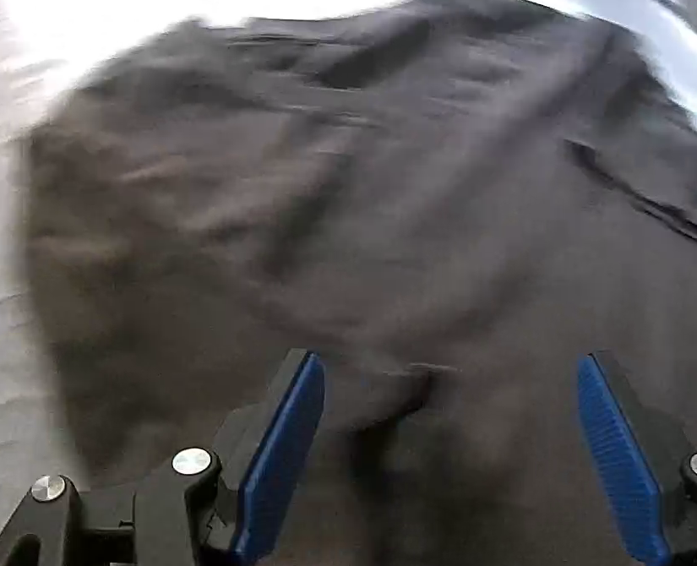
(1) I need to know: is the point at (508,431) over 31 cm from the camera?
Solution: no
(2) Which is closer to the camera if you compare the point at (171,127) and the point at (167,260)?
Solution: the point at (167,260)
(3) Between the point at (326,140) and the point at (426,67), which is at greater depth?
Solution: the point at (426,67)
